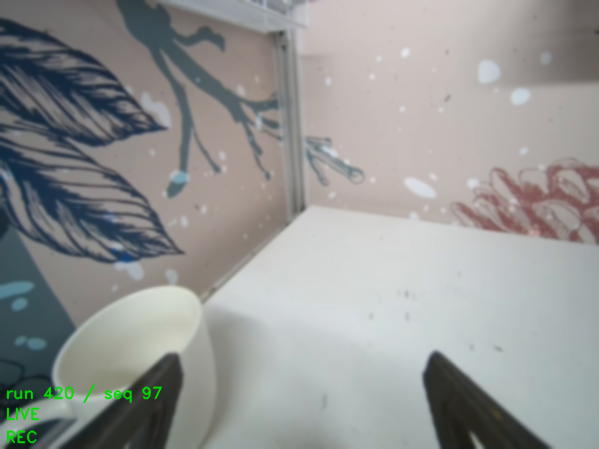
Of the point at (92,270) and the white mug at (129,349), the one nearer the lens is the white mug at (129,349).
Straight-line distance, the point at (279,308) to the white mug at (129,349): 0.16 metres.
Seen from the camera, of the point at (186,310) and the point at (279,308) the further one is the point at (279,308).
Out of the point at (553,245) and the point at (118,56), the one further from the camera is the point at (553,245).
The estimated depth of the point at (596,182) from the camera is 0.39 metres.
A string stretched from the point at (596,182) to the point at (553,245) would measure 0.12 metres.
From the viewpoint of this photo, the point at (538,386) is 0.22 metres away.
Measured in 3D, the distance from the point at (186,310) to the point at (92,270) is 0.16 metres.
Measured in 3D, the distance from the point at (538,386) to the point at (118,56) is 0.50 metres.
